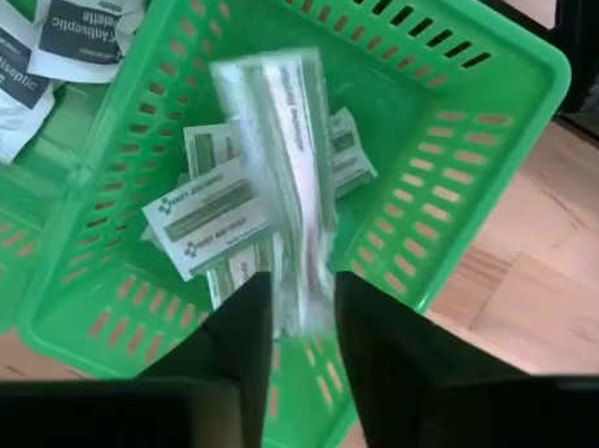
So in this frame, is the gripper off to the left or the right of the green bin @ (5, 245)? right
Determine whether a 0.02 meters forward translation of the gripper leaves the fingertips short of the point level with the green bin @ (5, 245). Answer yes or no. yes
